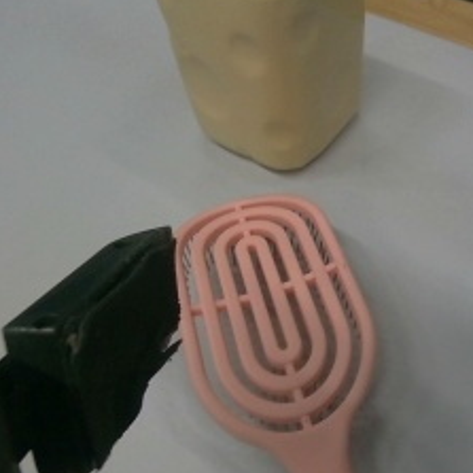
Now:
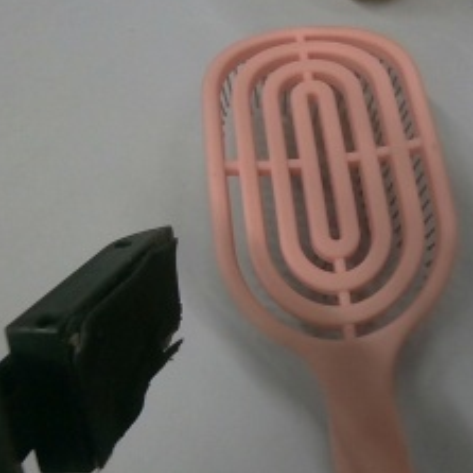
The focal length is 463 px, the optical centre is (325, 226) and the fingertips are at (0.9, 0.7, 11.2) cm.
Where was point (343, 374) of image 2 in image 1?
[305, 459]
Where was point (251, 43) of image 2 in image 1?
[202, 217]
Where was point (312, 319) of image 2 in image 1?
[274, 416]
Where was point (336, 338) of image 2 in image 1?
[295, 429]
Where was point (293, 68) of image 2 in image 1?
[235, 230]
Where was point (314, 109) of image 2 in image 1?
[254, 256]
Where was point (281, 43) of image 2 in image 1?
[224, 213]
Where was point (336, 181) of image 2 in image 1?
[277, 305]
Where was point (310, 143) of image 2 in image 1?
[254, 281]
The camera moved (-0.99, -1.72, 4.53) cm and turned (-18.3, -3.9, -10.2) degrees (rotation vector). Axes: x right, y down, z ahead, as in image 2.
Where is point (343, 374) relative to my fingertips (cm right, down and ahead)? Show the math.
Same point in image 1: (305, 459)
Lens distortion: small
Without the rotation = (305, 459) rotated by (18.3, 3.9, 10.2) degrees = (313, 291)
Shift in y = 291 - 374 = -83 px
Pixels from centre = 291 - 226 = 65 px
Depth = (focal length * move down - pixels from centre * move ahead) / shift = (463 * (-1.72) - 65 * 4.53) / (-83) = (-796.36 - 294.45) / (-83) = -1090.81 / (-83) = 13.1 cm
Right of the camera = (x - centre x) * depth / focal length = (343 - 325) * 13.1 / 463 = 0.5 cm
Down from the camera = (y - centre y) * depth / focal length = (374 - 226) * 13.1 / 463 = 4.2 cm
Offset = (right, down, depth) - fingertips = (0.5, 4.2, 13.1) - (0.9, 0.7, 11.2) = (-0.4, 3.5, 1.9) cm
Between the fingers? no
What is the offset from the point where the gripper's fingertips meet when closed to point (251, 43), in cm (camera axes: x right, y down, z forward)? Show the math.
Same point in image 1: (202, 217)
Lens distortion: small
Without the rotation = (202, 217) rotated by (18.3, 3.9, 10.2) degrees = (246, 44)
Shift in x = 246 - 251 = -5 px, too small to triangulate
Estimated depth: about 16.2 cm
Right of the camera = (x - centre x) * depth / focal length = (251 - 325) * 16.2 / 463 = -2.6 cm
Down from the camera = (y - centre y) * depth / focal length = (43 - 226) * 16.2 / 463 = -6.4 cm
Offset = (right, down, depth) - fingertips = (-2.6, -6.4, 16.2) - (0.9, 0.7, 11.2) = (-3.5, -7.1, 5.0) cm
Between the fingers? no
